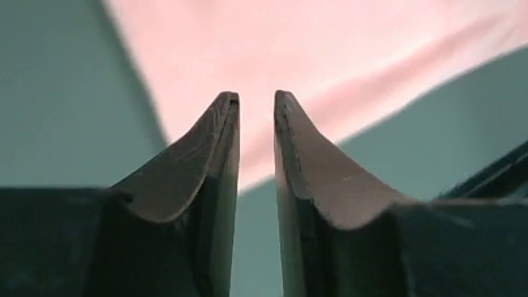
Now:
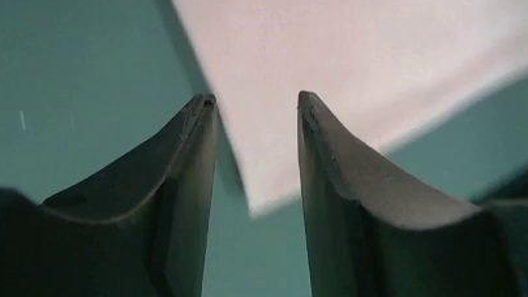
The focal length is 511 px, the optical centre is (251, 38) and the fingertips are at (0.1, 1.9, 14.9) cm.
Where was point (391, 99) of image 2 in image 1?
[343, 87]
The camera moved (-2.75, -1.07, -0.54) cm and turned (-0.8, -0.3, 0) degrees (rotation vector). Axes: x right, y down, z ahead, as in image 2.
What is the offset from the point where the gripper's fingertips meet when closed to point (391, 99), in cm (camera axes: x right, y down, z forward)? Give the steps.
In image 1: (343, 87)
Lens distortion: small
Corrected for the turn = (343, 87) rotated by (0.8, 0.3, 0) degrees = (346, 80)
Disparity in x = 346 - 391 = -45 px
Pixels from centre = 346 - 251 = 95 px
Depth = (focal length * move right - pixels from centre * move ahead) / disparity = (511 * (-2.75) - 95 * (-0.54)) / (-45) = (-1405.25 - (-51.3)) / (-45) = -1353.95 / (-45) = 30.1 cm
Right of the camera = (x - centre x) * depth / focal length = (391 - 251) * 30.1 / 511 = 8.2 cm
Down from the camera = (y - centre y) * depth / focal length = (99 - 38) * 30.1 / 511 = 3.6 cm
From the fingertips = (right, down, depth) - fingertips = (8.2, 3.6, 30.1) - (0.1, 1.9, 14.9) = (8.1, 1.7, 15.2) cm
Between the fingers? no
